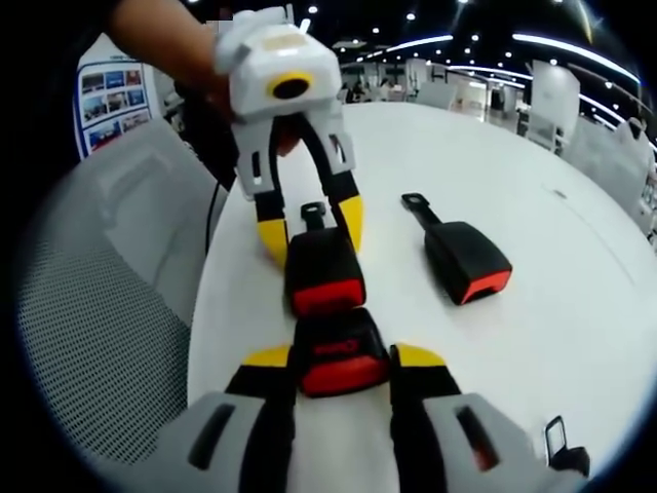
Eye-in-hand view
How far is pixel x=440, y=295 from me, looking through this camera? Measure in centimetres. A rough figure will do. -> 15 centimetres.
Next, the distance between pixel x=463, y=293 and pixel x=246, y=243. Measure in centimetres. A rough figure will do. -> 21 centimetres.
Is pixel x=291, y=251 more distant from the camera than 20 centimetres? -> No.
